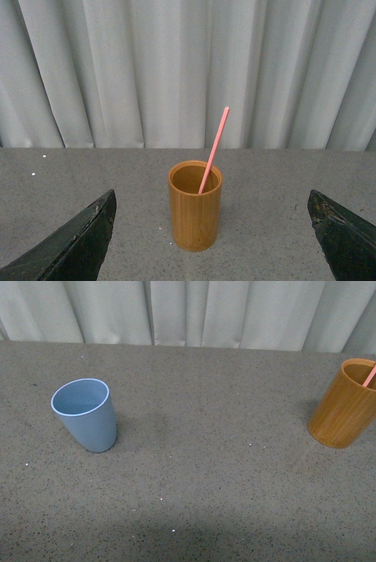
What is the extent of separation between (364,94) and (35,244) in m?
0.816

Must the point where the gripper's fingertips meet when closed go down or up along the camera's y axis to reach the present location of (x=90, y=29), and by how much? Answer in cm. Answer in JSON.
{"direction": "up", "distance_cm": 26.2}

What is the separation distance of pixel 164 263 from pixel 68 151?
0.436 metres

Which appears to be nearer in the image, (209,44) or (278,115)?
(209,44)

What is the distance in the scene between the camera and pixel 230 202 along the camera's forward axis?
1.583 ft

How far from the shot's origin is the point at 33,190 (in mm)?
517

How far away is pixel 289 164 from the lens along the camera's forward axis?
0.599 m

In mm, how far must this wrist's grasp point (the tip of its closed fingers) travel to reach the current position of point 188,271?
311

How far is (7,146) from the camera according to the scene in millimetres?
689

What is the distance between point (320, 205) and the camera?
91 millimetres

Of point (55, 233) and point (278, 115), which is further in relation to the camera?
point (278, 115)

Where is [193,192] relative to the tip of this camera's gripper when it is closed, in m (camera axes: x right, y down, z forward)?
(0.002, 0.064, 0.309)

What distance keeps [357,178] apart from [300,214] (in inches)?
8.30

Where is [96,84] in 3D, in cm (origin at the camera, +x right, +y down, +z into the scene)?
(-22.8, -14.7, 57.9)

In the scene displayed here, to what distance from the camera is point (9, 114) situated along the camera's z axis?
62.6 cm

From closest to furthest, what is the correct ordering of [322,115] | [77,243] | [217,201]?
1. [77,243]
2. [217,201]
3. [322,115]

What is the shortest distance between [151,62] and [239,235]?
42.8 centimetres

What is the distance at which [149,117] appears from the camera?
2.094ft

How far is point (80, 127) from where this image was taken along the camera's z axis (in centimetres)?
63.2

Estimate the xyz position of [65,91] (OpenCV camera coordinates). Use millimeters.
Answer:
(-300, -126, 568)

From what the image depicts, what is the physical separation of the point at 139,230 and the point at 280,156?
0.418 m

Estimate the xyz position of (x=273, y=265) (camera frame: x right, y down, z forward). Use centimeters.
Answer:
(13.3, 19.4, 36.5)

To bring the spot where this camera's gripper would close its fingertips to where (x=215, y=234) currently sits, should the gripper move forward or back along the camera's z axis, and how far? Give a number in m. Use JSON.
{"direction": "forward", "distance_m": 0.291}

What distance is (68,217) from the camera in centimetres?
45.0

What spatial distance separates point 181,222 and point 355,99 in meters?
0.586

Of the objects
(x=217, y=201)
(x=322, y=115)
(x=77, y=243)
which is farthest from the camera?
(x=322, y=115)

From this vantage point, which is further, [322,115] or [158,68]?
[322,115]
